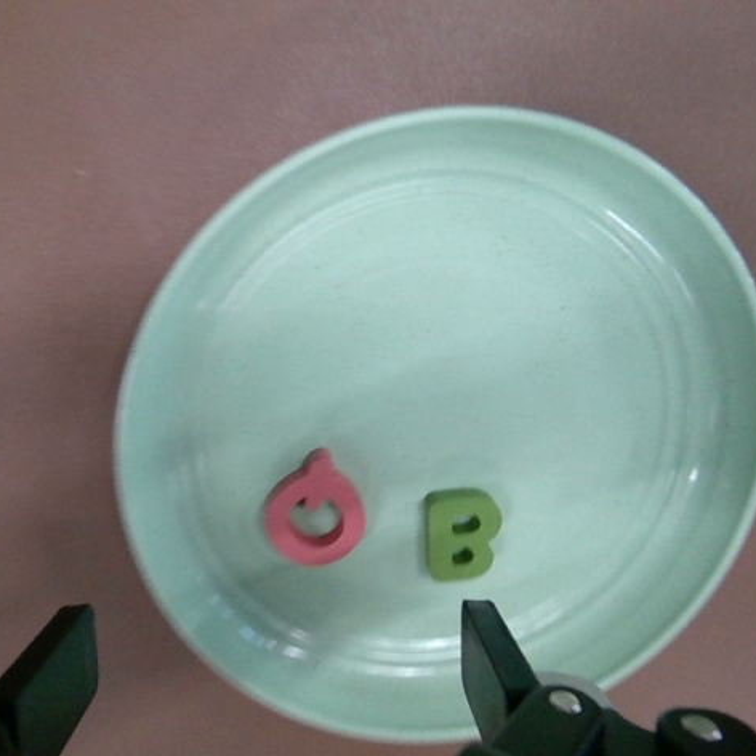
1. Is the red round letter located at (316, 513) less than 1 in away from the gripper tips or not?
No
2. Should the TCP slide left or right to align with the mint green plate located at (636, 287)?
The mint green plate located at (636, 287)? right.
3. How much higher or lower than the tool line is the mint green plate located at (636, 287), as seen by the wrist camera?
Offset is 3 in up.
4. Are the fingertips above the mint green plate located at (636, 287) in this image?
No.
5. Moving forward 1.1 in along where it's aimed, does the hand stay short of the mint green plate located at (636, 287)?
Yes
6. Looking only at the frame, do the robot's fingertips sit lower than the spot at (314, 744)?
No.
